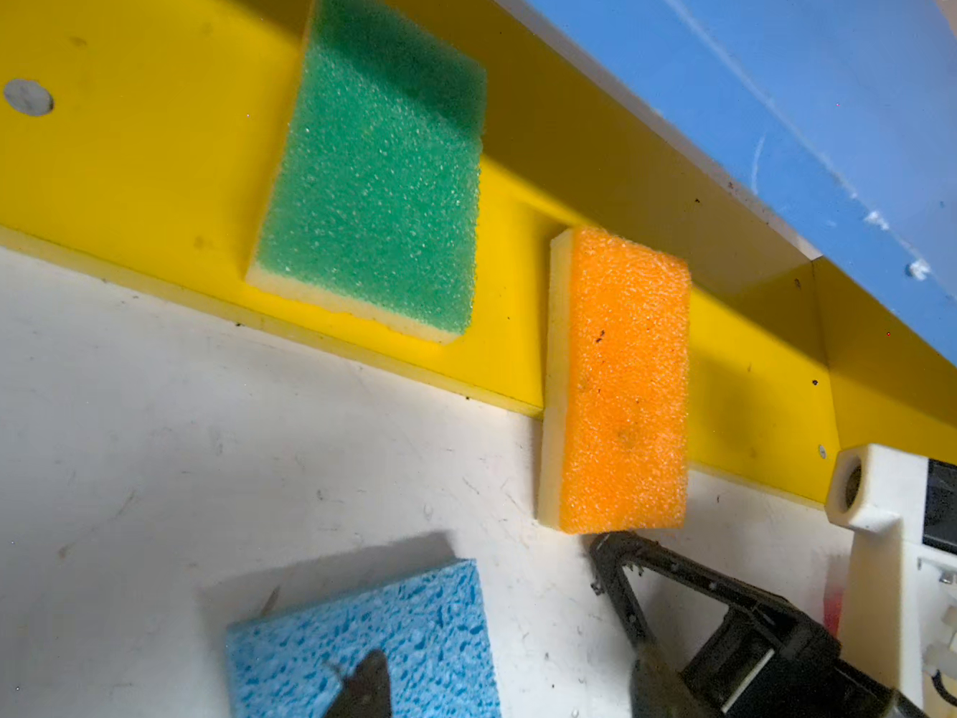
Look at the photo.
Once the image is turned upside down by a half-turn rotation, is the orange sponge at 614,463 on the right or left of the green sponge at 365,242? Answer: left
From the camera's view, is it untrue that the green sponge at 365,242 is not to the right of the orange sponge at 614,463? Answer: no
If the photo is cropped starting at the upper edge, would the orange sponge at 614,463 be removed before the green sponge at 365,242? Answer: no
